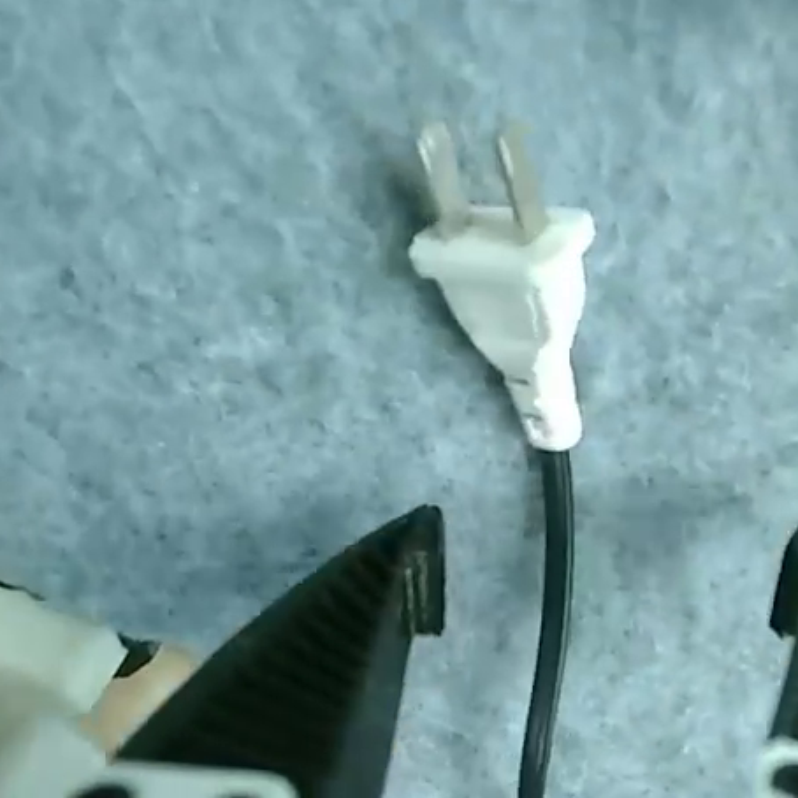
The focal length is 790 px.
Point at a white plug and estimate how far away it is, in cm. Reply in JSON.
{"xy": [507, 262], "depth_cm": 10.9}
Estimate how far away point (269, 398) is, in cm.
12.9
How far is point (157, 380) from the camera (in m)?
0.128
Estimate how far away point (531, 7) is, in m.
0.103
